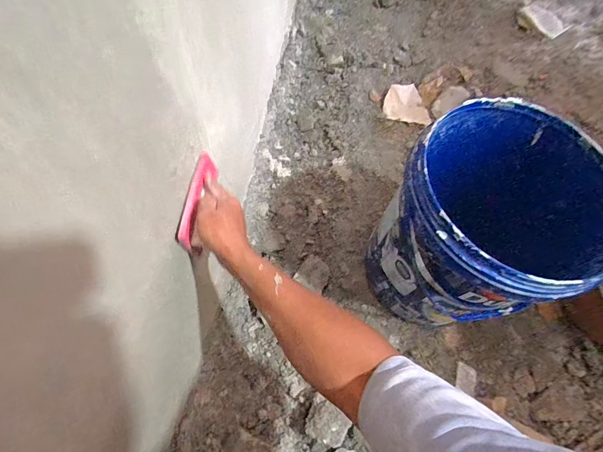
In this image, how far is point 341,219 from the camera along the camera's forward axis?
834 millimetres

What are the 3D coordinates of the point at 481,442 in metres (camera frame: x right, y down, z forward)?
(0.125, 0.150, 0.246)

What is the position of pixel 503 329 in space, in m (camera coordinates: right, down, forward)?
(0.417, 0.213, 0.733)

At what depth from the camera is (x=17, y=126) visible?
0.793ft

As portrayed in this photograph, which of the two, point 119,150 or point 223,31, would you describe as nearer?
point 119,150

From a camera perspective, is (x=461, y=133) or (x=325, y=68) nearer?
(x=461, y=133)

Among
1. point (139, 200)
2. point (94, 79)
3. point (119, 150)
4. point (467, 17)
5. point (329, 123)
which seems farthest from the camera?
point (467, 17)

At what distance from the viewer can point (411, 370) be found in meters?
0.34

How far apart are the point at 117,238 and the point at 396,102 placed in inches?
35.20

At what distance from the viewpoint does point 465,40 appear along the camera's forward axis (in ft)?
3.82

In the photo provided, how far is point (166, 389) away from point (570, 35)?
1437mm

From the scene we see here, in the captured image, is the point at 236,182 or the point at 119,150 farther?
the point at 236,182

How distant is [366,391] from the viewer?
34.1 cm

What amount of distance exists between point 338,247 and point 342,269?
5.2 centimetres

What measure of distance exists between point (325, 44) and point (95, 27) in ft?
3.15

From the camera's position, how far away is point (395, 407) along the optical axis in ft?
0.99

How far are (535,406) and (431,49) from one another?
99.4 cm

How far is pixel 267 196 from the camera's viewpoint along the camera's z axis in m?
0.88

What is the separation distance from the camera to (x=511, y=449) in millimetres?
234

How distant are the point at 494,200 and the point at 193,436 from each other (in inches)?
26.46

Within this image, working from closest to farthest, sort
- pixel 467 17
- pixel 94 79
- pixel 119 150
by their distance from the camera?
1. pixel 94 79
2. pixel 119 150
3. pixel 467 17

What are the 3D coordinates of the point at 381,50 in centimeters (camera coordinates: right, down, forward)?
(25.2, -55.2, 111.3)

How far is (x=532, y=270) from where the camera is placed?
0.59 metres
